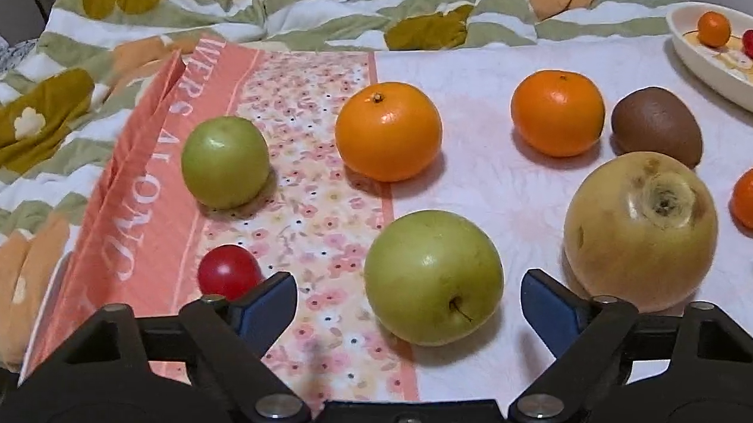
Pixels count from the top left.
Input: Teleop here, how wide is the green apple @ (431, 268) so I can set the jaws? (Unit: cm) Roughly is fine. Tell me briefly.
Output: Around 5 cm, I'd say.
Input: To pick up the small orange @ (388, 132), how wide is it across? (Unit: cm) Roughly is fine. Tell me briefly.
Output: Something like 6 cm.
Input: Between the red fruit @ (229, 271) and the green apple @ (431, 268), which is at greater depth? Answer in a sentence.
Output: The red fruit is farther.
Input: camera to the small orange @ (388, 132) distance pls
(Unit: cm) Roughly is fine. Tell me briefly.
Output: Around 22 cm.
